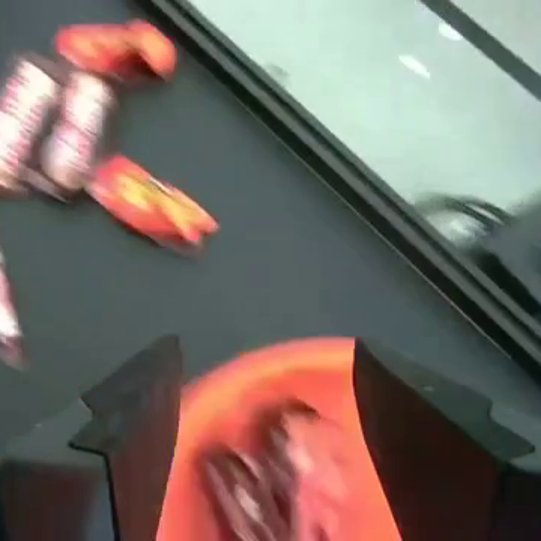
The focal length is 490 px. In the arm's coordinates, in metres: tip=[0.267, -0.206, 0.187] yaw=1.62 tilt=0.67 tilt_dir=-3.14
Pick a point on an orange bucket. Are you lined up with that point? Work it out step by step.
Orange bucket: pixel (266, 400)
Going straight down, the gripper lands at: (246, 386)
Gap right in the picture: about 0.017 m
Gap up in the picture: about -0.001 m
Picture right, in the arm's axes = (cos(yaw), sin(yaw)) = (cos(1.62), sin(1.62)) = (-0.049, 0.999)
Picture up, in the arm's axes = (-sin(yaw), cos(yaw)) = (-0.999, -0.049)
Move = gap right * picture right + gap up * picture up = 0.017 * (-0.049, 0.999) + (-0.001) * (-0.999, -0.049) = (0.000, 0.017) m
Goal = tip + move = (0.267, -0.206) + (0.000, 0.017) = (0.267, -0.189) m
Distance to move = sqrt(0.000^2 + 0.017^2) = 0.017 m
Lined up (within 0.02 m)? 0.017 < 0.02, so yes
